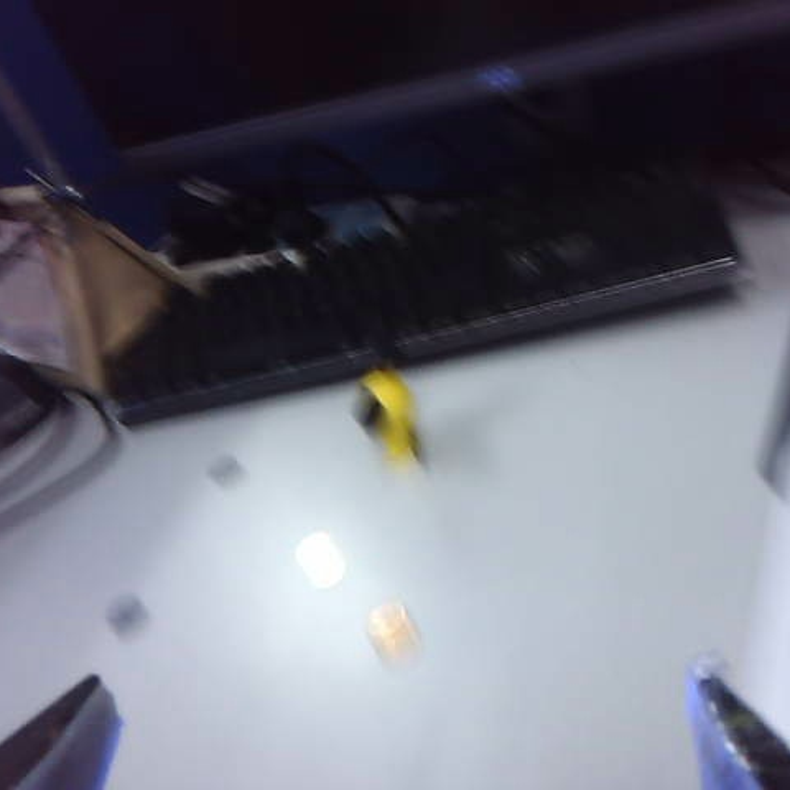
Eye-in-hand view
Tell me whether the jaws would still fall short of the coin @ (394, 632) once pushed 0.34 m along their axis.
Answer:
No.
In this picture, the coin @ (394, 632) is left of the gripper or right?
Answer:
left
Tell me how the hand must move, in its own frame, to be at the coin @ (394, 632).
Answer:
Left 0.028 m, down 0.180 m, forward 0.162 m.
